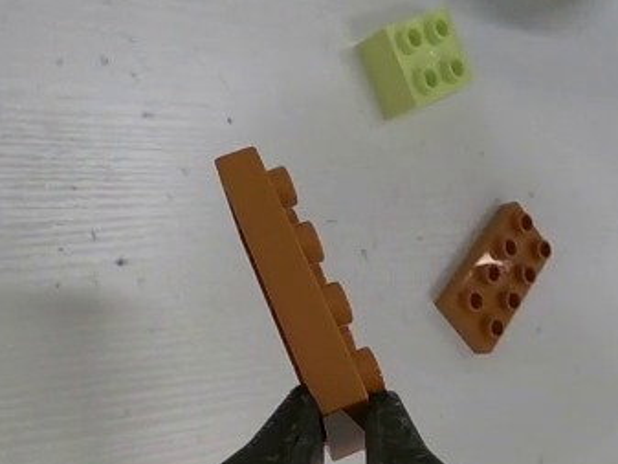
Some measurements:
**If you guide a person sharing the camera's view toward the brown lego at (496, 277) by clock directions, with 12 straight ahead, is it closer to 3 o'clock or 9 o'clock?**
3 o'clock

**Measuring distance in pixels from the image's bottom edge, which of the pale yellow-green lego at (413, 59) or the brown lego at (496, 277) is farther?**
the pale yellow-green lego

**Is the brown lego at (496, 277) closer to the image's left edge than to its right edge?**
no

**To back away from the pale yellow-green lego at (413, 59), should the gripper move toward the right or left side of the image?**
left

